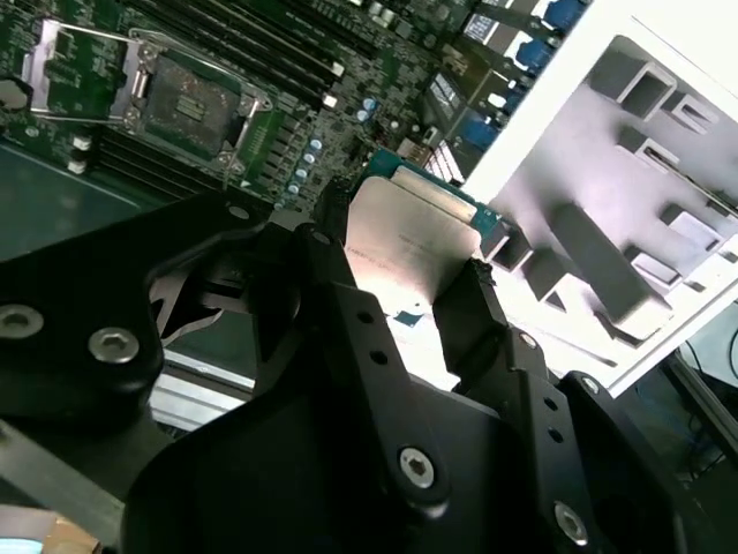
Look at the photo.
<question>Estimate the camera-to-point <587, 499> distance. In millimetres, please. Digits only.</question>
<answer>73</answer>
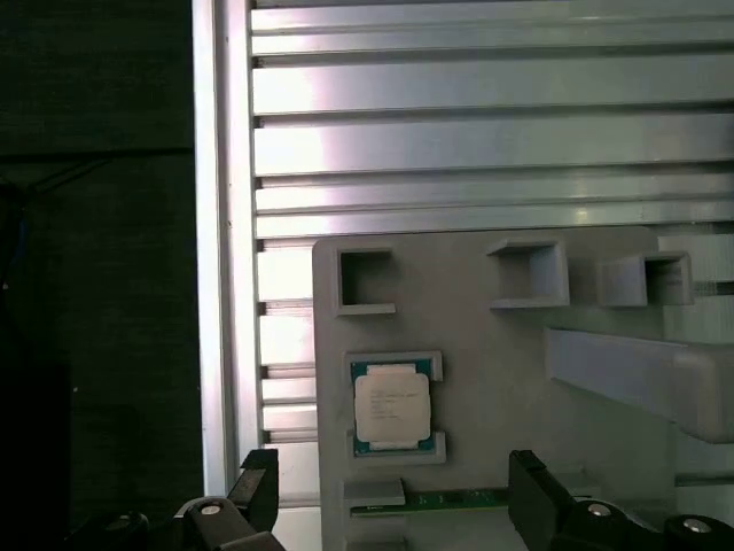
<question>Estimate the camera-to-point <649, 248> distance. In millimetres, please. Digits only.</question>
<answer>285</answer>
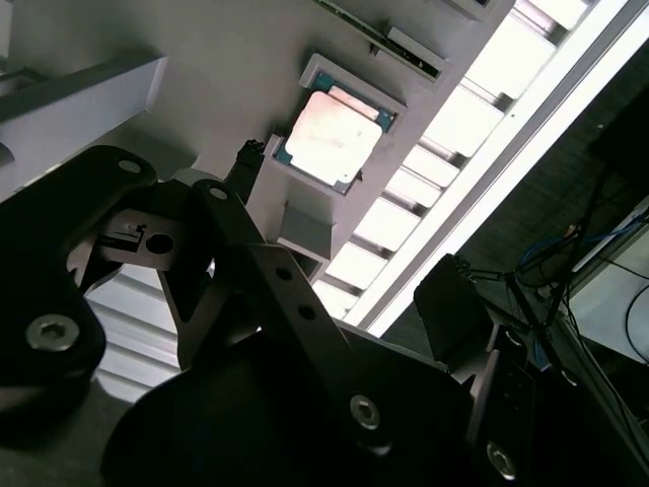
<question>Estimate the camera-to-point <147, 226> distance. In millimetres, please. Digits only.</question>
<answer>103</answer>
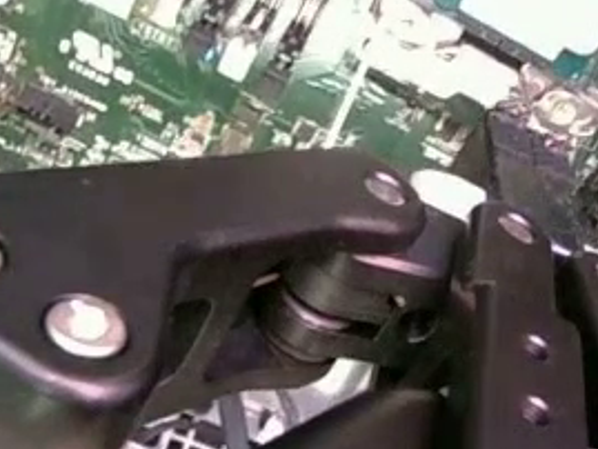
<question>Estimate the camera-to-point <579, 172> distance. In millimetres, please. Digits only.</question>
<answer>244</answer>
